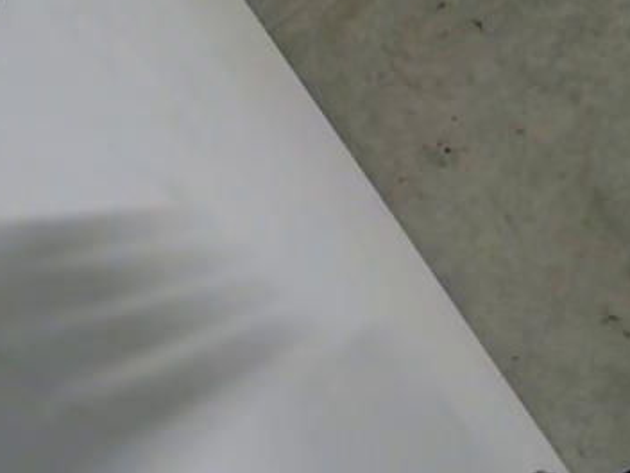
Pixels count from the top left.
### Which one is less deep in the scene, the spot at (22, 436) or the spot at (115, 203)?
I'd say the spot at (22, 436).

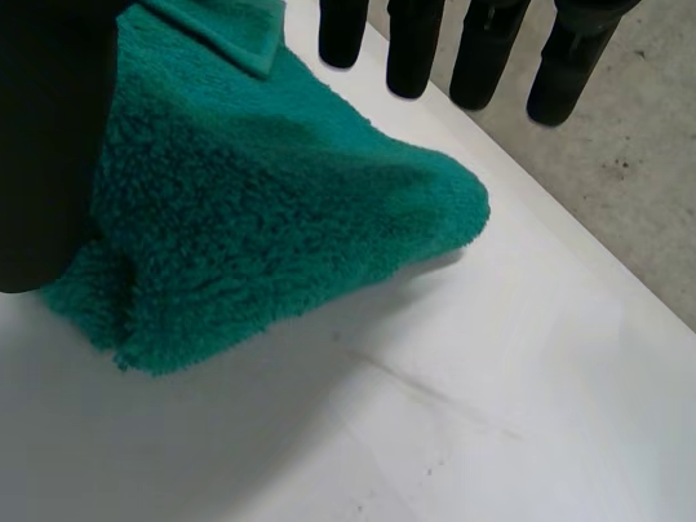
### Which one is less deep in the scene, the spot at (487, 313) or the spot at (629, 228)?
I'd say the spot at (487, 313).

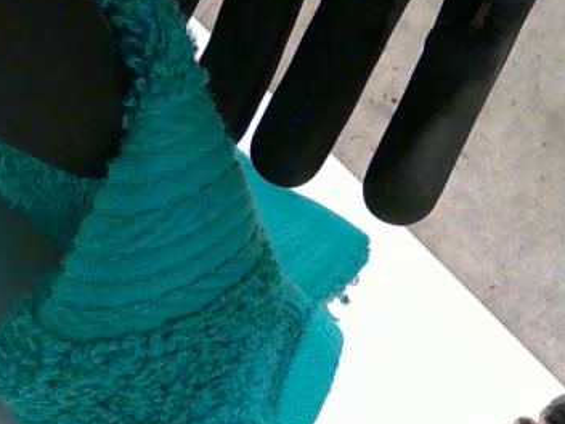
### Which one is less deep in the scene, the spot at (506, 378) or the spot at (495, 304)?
I'd say the spot at (506, 378).

